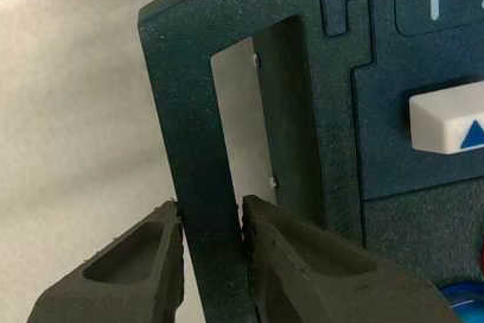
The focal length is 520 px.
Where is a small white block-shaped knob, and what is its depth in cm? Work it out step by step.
Pixel: (459, 113)
Endpoints: (450, 88), (463, 151)
Size in the image = sqrt((463 - 450)^2 + (151 - 88)^2) = 64 px
True size: about 1.5 cm
Distance = focal length * true size / size in the image = 520 * 1.5 / 64 = 12.2 cm
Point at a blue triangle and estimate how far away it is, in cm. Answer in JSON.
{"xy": [476, 139], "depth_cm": 12.0}
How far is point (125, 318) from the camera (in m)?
0.078
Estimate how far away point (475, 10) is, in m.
0.121
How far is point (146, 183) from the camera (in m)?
0.228
